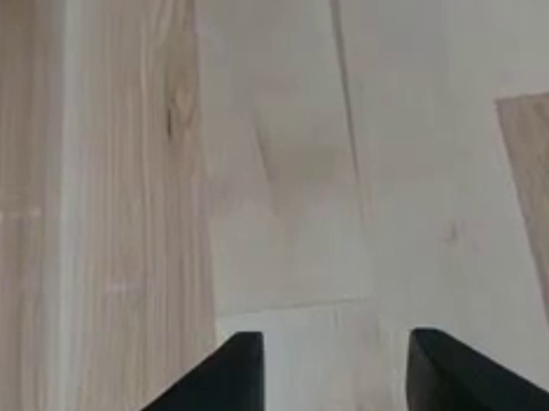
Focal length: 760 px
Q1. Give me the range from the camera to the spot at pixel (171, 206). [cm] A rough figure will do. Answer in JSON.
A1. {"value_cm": 22}

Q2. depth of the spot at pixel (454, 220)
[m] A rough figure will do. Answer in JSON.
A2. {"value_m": 0.21}

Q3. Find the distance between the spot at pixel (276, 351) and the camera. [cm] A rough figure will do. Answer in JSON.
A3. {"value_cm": 20}

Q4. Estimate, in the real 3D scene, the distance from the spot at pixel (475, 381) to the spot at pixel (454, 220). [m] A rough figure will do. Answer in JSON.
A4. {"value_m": 0.13}

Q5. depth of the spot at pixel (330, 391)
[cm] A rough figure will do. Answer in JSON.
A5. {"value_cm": 20}

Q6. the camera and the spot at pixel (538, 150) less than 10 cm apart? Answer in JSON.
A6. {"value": false}

